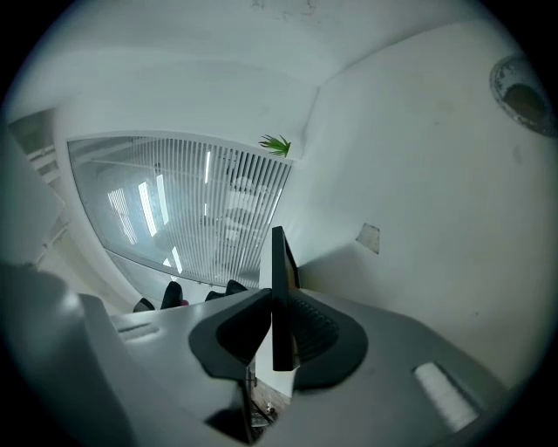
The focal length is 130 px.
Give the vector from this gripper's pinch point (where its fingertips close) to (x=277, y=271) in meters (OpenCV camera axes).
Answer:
(0.005, -0.008, 0.009)

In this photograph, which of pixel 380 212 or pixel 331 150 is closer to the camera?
pixel 380 212

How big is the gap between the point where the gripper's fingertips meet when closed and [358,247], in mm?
96

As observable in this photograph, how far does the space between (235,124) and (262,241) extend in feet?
2.063

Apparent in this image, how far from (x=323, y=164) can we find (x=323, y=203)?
0.312 ft

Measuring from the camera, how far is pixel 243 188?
60.9cm

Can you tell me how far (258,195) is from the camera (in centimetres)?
63.3

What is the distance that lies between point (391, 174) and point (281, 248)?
0.436 ft

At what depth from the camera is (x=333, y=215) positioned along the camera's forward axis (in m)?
0.185

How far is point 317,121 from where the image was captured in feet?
1.089

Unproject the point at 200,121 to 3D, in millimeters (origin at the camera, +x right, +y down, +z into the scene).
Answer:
(-310, -394, 400)

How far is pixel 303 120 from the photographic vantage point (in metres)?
0.431

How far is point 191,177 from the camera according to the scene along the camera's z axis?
0.552 m

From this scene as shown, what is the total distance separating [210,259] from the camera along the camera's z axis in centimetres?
88.9

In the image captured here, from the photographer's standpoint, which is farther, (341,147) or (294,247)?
(294,247)

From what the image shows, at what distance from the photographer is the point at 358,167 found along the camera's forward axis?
5.89 inches

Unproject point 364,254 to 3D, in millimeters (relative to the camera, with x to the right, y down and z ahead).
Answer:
(85, 33, 116)

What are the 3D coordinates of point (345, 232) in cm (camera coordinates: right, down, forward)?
(8.1, 1.4, 15.2)

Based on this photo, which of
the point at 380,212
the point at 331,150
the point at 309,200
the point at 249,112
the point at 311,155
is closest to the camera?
the point at 380,212

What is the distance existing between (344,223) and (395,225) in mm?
68

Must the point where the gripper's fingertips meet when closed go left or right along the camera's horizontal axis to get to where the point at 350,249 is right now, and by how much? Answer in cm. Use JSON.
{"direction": "right", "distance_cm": 8.7}

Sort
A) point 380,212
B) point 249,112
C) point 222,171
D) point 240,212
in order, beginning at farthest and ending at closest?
point 240,212 > point 222,171 > point 249,112 > point 380,212

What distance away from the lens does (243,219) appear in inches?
28.00

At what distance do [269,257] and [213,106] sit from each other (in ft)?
2.121

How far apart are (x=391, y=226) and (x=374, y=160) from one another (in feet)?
0.269

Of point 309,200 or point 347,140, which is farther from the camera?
point 309,200

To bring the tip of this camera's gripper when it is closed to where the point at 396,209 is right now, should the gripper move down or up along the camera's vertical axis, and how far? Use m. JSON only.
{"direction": "up", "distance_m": 0.064}
